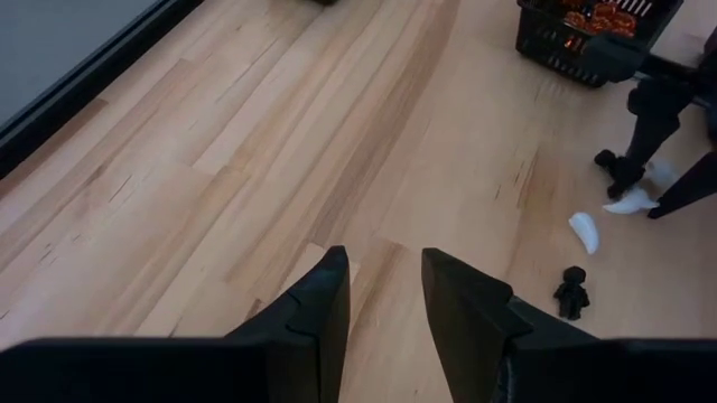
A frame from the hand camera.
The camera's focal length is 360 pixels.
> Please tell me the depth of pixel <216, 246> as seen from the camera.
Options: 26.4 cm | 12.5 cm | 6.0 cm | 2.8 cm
26.4 cm
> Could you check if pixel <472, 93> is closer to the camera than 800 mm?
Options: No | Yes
Yes
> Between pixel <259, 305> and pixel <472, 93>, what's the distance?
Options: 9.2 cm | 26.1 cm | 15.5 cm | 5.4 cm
26.1 cm
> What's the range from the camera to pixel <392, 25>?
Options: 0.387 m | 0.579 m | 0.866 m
0.387 m
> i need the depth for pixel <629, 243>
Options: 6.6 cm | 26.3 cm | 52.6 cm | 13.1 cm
26.3 cm
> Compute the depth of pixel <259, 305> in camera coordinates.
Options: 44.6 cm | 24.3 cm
24.3 cm
